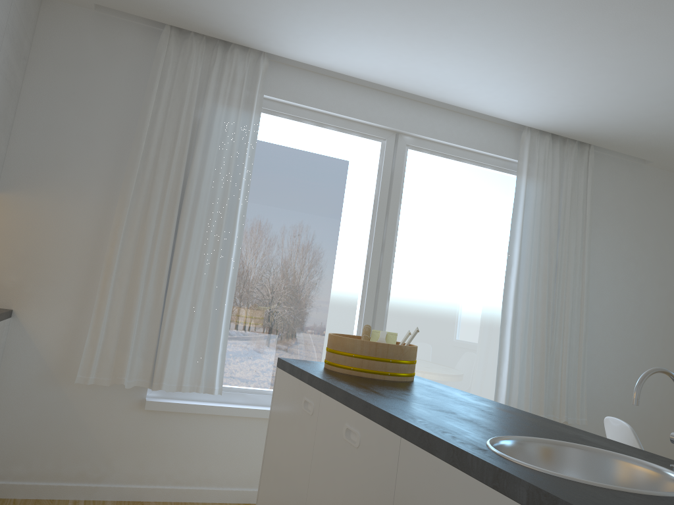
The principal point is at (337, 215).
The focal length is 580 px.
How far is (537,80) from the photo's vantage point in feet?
11.5

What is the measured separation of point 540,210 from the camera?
14.1 ft

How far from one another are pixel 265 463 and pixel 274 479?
0.16m

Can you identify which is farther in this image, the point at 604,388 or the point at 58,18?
the point at 604,388

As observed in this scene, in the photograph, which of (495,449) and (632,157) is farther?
(632,157)

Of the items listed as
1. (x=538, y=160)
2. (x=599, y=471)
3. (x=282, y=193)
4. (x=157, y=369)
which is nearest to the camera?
(x=599, y=471)

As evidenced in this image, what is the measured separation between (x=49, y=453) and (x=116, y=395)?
0.43m

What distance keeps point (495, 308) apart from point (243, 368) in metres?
1.88

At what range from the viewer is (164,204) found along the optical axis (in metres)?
3.35

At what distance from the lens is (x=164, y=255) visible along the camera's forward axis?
333 centimetres

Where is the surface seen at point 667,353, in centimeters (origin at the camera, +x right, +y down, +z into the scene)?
(265, 111, 468)

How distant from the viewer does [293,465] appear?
209 centimetres

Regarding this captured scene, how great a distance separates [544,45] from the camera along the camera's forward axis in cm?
308

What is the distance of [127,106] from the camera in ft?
11.2

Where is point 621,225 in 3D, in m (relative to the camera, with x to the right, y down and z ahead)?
(2.26, 0.08, 4.64)

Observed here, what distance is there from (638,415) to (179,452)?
11.3 ft

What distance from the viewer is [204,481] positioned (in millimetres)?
3356

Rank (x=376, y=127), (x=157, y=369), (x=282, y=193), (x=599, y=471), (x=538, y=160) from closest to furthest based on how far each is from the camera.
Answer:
(x=599, y=471), (x=157, y=369), (x=282, y=193), (x=376, y=127), (x=538, y=160)

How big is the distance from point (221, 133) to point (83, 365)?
1.52 metres

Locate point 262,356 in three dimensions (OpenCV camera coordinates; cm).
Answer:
(-46, 88, 364)

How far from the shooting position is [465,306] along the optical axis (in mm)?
4179

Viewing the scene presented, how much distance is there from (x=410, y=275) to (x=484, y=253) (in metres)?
0.63

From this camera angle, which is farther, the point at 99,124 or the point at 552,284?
the point at 552,284
